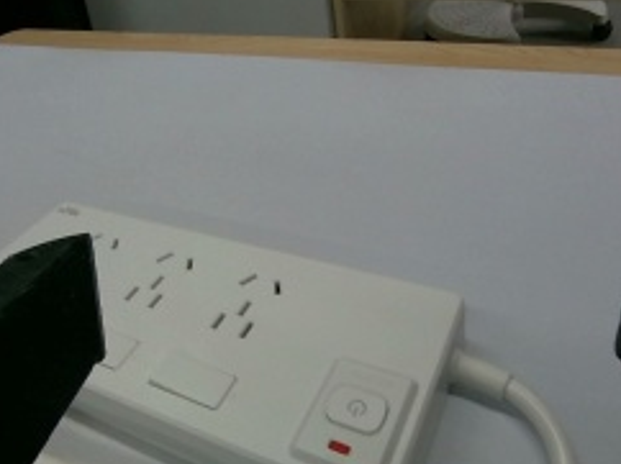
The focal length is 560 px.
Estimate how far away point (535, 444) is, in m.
0.183
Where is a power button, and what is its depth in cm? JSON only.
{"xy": [357, 408], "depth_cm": 17.1}
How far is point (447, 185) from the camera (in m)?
0.299
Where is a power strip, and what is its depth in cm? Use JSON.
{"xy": [270, 375], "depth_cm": 18.8}
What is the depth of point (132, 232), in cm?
26.3
